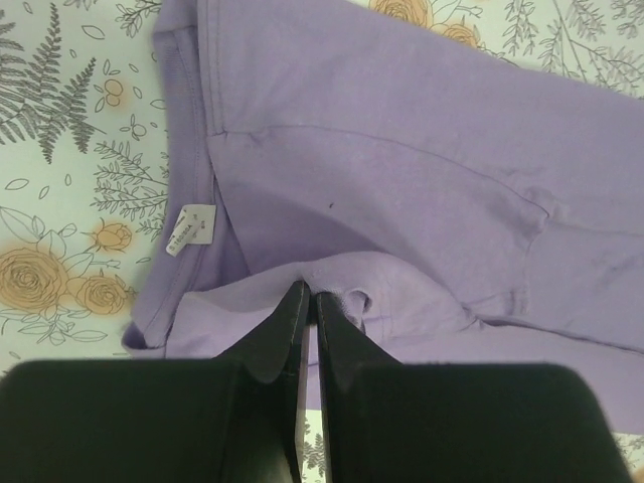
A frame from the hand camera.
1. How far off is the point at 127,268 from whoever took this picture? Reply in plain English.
The distance from the camera to the point at 127,268 is 242 mm.
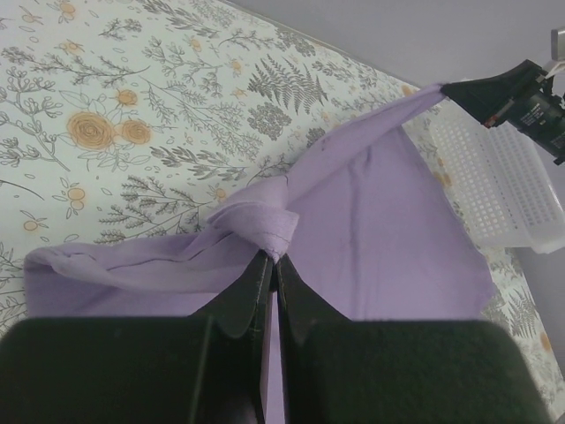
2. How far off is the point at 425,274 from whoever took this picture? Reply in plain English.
The distance from the camera to the point at 425,274 is 542 mm.
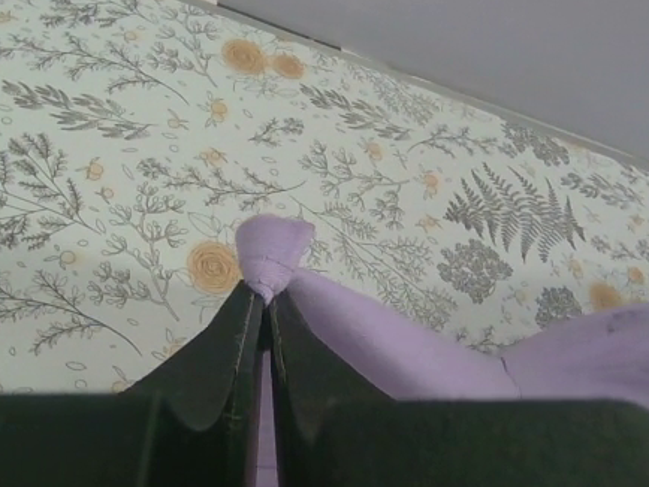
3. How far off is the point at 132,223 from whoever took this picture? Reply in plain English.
The distance from the camera to the point at 132,223 is 387 mm.
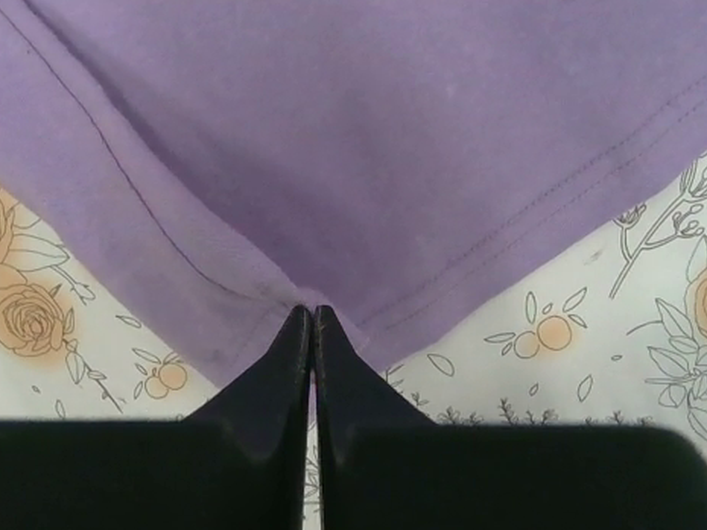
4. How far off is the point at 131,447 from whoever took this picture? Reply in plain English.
The distance from the camera to the point at 131,447 is 33 mm.
